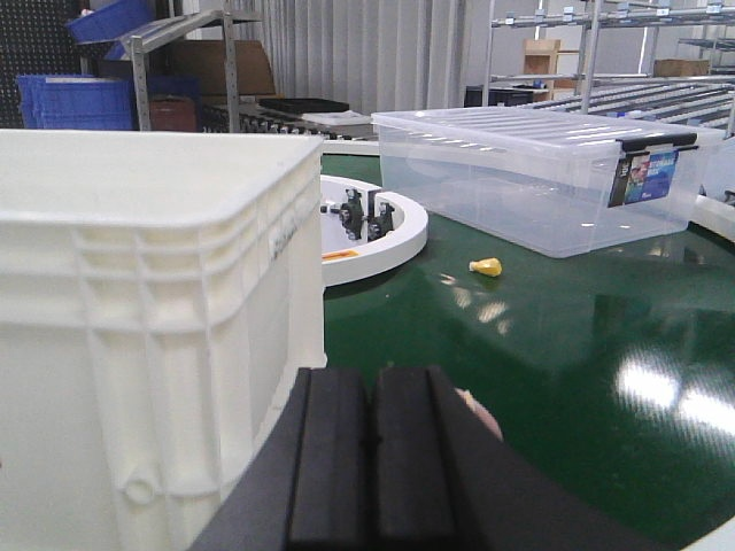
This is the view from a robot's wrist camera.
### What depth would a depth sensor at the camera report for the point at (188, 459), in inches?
11.4 inches.

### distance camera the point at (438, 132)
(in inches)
41.3 inches.

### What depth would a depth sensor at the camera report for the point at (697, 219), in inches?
40.6 inches.

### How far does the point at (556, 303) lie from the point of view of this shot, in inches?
28.2 inches.

